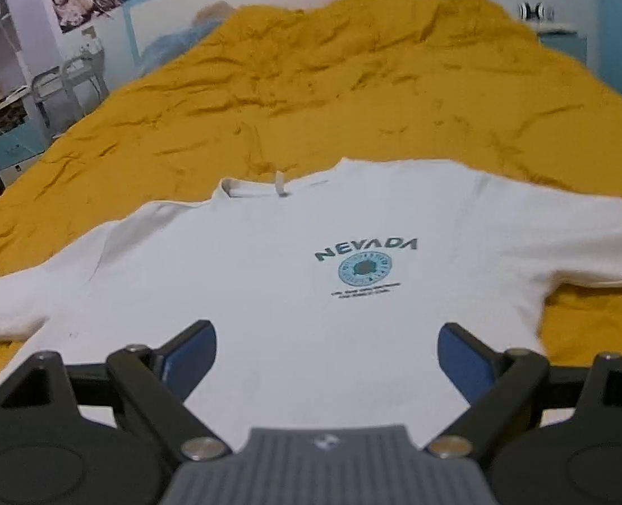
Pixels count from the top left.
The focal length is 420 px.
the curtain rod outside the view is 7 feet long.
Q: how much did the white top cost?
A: i can't tell its price from the photo.
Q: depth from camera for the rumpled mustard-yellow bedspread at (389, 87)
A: Roughly 33.6 in from the viewpoint.
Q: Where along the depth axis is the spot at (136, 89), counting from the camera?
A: Close to 50.9 in.
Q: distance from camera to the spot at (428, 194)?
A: Maybe 17.8 in.
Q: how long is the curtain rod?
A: 7 feet
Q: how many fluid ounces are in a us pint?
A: 16 fluid ounces
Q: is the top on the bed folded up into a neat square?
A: no, it's spread out flat with its sleeves out to the sides.
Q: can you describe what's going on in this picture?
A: a white long-sleeved top with a small printed design on the chest is laid out on a bed with a wrinkled mustard-yellow cover. a dark gripper with two blue-padded fingers is at the bottom of the view. part of a bedroom shows in the background, including a grey chair-like frame on the left.
